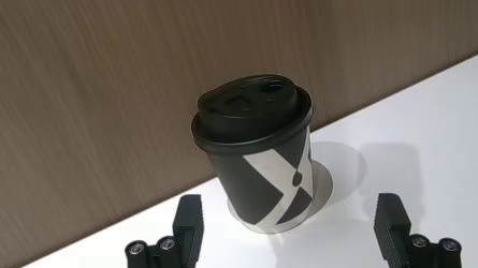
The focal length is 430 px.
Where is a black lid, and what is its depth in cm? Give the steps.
Pixel: (251, 113)
Edge pixels: (193, 128), (309, 99)
Apparent size = √((309 - 193)² + (128 - 99)²) = 120 px
Real size ≈ 8.3 cm
Distance = focal length · real size / apparent size = 430 · 8.3 / 120 = 29.7 cm
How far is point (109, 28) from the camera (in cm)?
31.8
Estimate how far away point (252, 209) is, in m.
0.31
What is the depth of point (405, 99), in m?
0.45
